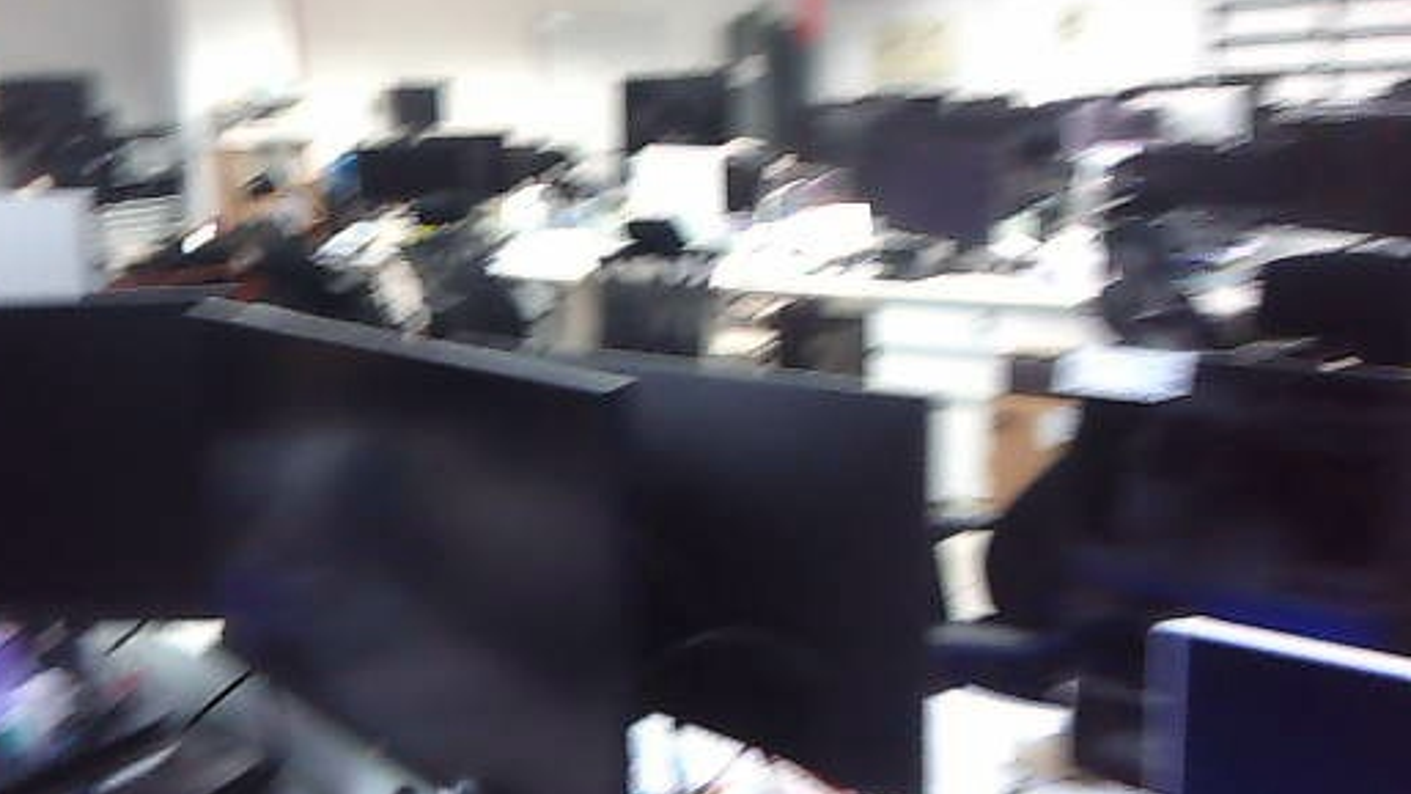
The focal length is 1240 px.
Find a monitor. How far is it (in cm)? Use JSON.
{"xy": [772, 482], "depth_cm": 99.4}
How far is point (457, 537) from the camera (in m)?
0.84
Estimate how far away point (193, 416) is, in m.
1.20
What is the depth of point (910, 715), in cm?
94.3
